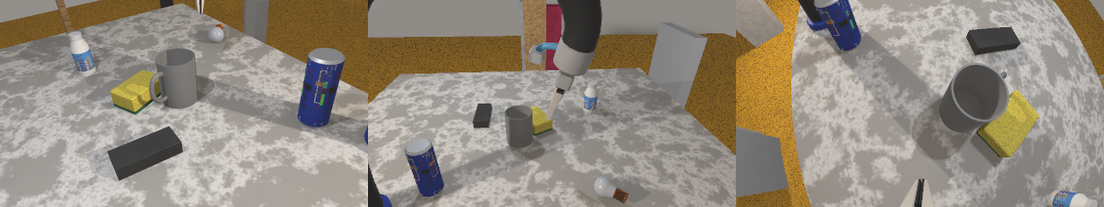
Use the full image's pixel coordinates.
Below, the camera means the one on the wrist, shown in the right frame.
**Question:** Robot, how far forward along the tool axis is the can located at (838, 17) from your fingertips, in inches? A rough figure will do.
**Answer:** 4

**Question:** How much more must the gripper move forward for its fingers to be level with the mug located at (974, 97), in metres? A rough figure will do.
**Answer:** 0.18

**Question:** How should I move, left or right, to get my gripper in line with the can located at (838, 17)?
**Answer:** left

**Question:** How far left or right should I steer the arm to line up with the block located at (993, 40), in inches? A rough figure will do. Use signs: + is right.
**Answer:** 5

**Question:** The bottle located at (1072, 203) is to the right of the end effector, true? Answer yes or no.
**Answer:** yes

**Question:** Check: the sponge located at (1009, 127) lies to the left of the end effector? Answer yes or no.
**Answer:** no

